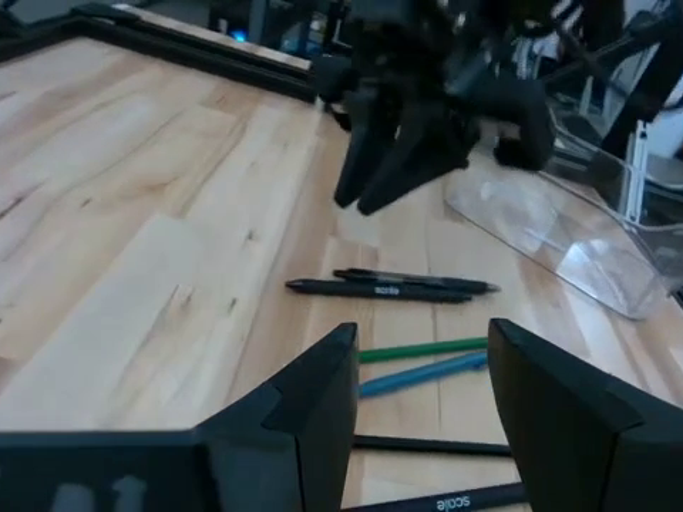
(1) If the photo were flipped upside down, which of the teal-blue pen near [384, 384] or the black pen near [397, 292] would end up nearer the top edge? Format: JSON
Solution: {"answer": "the teal-blue pen"}
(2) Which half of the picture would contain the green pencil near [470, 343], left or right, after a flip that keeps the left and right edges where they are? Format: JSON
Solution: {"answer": "right"}
